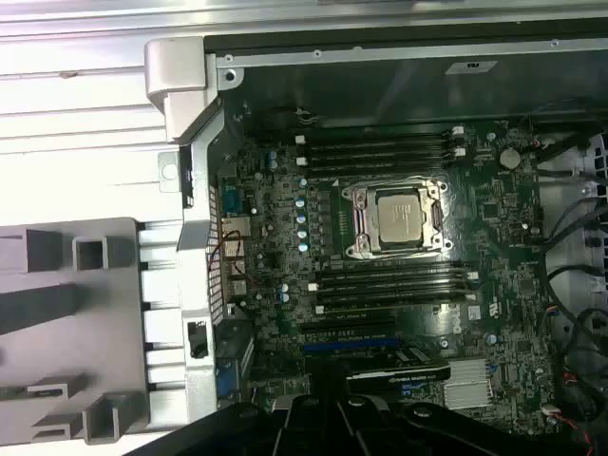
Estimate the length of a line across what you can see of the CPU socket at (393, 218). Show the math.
Physical size ≈ 8.3 cm
Edges: (354, 221), (441, 215)
Size in pixels = √((441 − 354)² + (221 − 215)²) = 87 px
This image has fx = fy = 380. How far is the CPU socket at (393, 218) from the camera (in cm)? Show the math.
Distance = focal length × physical size ÷ size in pixels = 380 × 8.3 ÷ 87 = 36.3 cm
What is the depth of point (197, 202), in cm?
22.1
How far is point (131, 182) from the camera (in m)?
0.373
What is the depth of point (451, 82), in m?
0.271
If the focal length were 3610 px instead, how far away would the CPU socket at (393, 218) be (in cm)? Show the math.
Distance = focal length × physical size ÷ size in pixels = 3610 × 8.3 ÷ 87 = 344.4 cm
